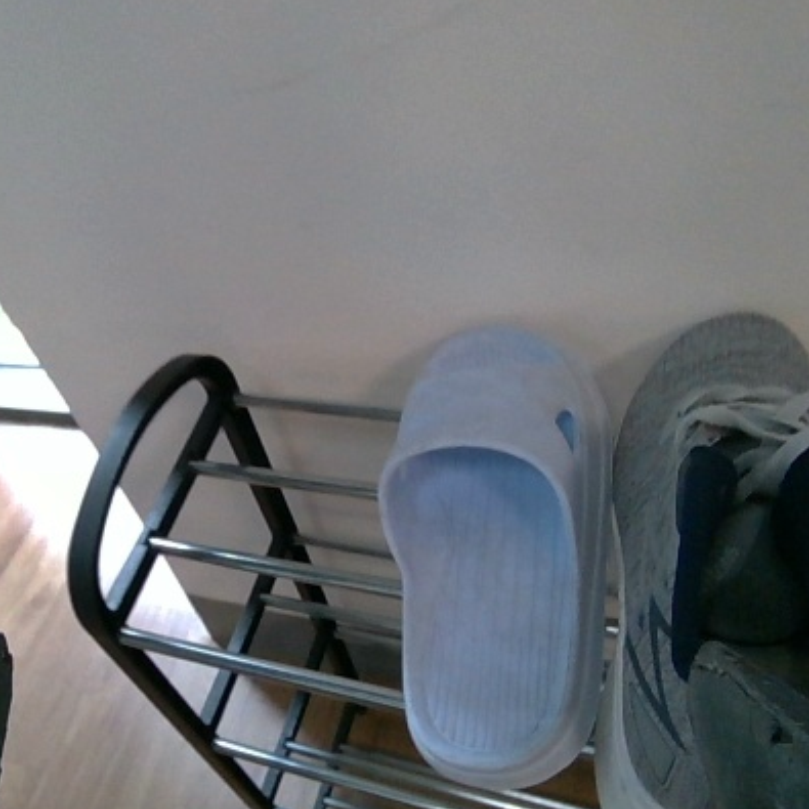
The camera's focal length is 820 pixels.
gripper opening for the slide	9.5 centimeters
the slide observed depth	37.4 centimeters
